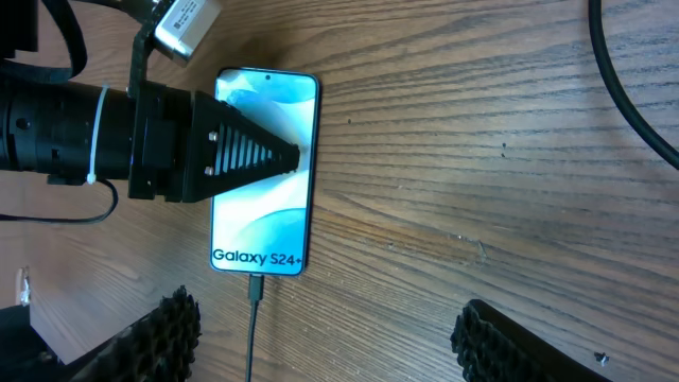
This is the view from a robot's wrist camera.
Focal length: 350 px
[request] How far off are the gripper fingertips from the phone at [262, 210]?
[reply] 18.1cm
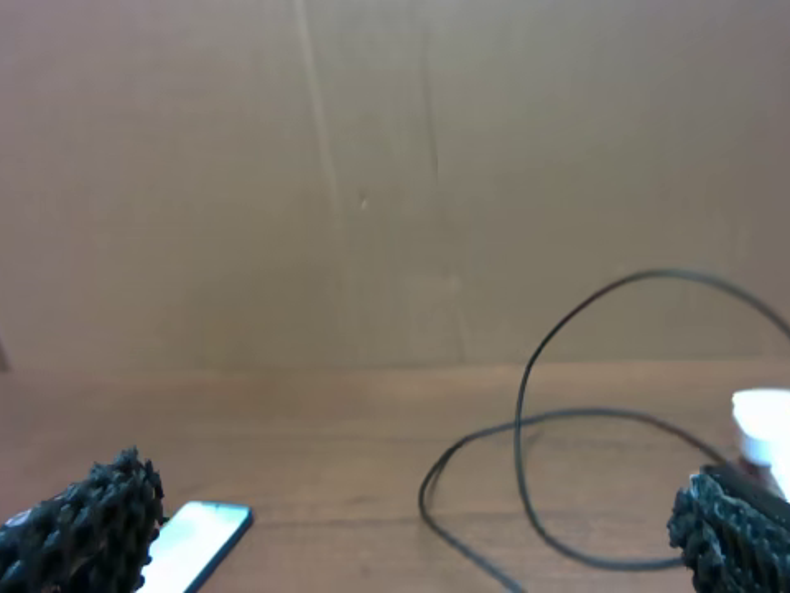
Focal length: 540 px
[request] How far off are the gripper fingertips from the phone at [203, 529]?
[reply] 43.5cm
